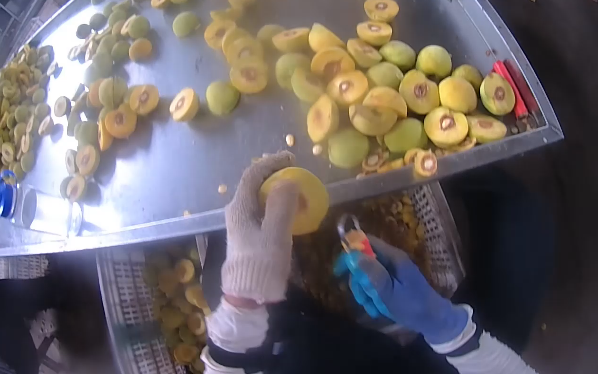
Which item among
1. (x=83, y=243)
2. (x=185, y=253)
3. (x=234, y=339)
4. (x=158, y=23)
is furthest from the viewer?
(x=185, y=253)

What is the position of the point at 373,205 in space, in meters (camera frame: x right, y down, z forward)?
(0.180, 0.047, 0.693)

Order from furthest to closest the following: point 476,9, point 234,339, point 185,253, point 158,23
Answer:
point 185,253 → point 158,23 → point 476,9 → point 234,339

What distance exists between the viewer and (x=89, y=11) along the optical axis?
2.571ft

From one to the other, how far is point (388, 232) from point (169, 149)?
51.6 centimetres

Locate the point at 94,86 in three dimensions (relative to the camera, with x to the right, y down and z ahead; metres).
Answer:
(-0.480, -0.225, 0.527)

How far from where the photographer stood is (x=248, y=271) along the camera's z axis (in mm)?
280

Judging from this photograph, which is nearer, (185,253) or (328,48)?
(328,48)

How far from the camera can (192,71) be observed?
538 mm

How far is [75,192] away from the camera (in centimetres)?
50.1

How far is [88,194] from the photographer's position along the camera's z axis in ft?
1.716

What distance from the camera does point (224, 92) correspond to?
0.462 metres

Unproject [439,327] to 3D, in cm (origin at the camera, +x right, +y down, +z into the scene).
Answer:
(15.4, 15.8, 26.9)

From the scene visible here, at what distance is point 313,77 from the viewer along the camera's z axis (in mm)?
426

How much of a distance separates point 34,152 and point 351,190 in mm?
959

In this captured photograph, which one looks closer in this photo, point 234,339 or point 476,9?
point 234,339

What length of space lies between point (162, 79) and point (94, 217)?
0.334 metres

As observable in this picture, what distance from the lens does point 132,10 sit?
657 mm

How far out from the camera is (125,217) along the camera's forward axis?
482 millimetres

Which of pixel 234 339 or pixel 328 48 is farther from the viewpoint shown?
pixel 328 48

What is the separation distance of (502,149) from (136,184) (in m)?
0.603

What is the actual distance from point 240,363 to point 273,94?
406mm

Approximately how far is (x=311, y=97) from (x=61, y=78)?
1258mm
